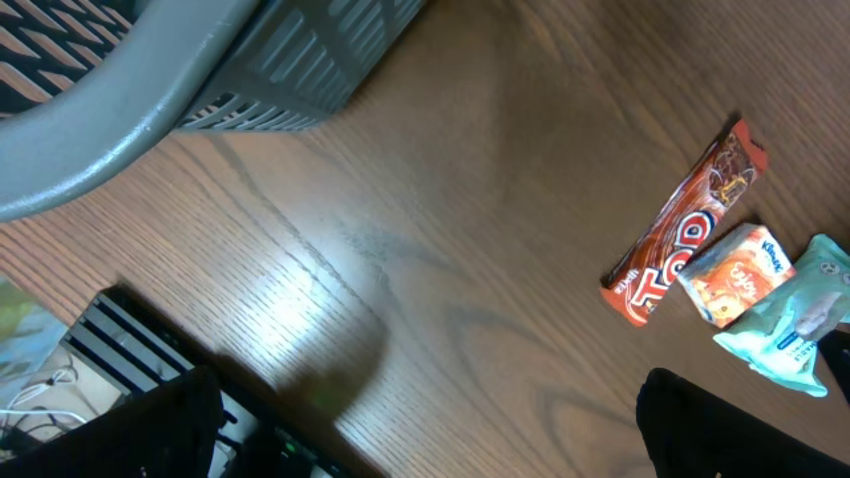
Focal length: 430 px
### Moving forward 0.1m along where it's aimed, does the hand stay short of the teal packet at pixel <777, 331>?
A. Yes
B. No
A. Yes

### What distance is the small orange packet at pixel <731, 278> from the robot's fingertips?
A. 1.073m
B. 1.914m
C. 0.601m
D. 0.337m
D. 0.337m

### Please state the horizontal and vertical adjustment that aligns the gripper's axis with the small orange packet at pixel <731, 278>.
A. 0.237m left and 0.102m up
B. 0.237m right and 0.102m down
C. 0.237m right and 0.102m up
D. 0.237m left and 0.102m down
B. 0.237m right and 0.102m down

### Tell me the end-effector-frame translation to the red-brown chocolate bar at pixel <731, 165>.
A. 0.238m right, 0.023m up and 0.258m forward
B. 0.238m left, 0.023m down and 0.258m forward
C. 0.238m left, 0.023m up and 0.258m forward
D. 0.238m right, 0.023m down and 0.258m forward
D. 0.238m right, 0.023m down and 0.258m forward

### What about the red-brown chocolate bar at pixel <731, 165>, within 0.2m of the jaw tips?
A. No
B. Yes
A. No

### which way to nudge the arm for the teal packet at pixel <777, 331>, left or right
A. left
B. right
B. right

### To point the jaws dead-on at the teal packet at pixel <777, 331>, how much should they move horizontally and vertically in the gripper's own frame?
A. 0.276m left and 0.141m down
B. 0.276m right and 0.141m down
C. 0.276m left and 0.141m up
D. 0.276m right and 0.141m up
B. 0.276m right and 0.141m down

